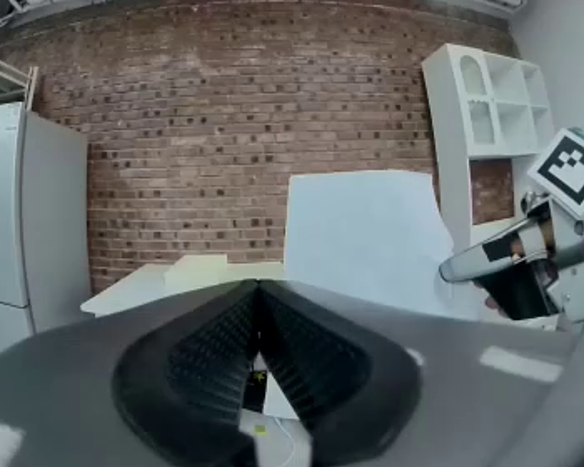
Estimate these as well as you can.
Question: depth from camera for the paper seen at (367, 237)
Use centimetres.
Answer: 30.6 cm

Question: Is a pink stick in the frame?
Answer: no

